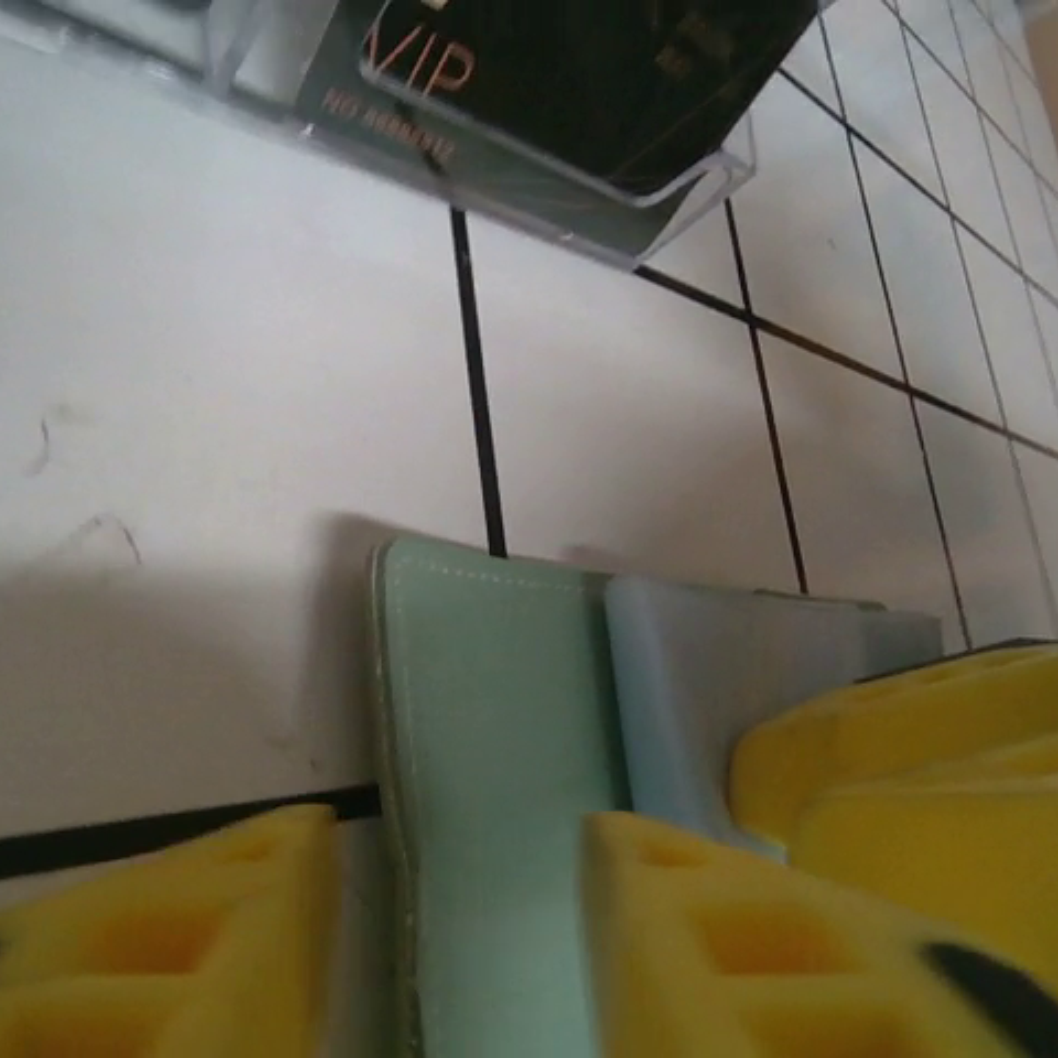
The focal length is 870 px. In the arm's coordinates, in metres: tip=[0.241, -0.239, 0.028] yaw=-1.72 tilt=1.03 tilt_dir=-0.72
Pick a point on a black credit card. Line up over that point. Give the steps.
Black credit card: at (620, 93)
Where the gripper would land: (344, 850)
Error right in the image ~ 0.031 m
Error up in the image ~ 0.121 m
Image right, in the arm's axes = (cos(yaw), sin(yaw)) = (cos(-1.72), sin(-1.72)) = (-0.149, -0.989)
Image up, in the arm's axes = (-sin(yaw), cos(yaw)) = (0.989, -0.149)
Move = error right * image right + error up * image up = 0.031 * (-0.149, -0.989) + 0.121 * (0.989, -0.149) = (0.115, -0.049) m
Goal = tip + move = (0.241, -0.239) + (0.115, -0.049) = (0.356, -0.288) m
Distance to move = sqrt(0.115**2 + (-0.049)**2) = 0.125 m
Lined up to begin with (within 0.02 m)? 0.125 >= 0.02, so no
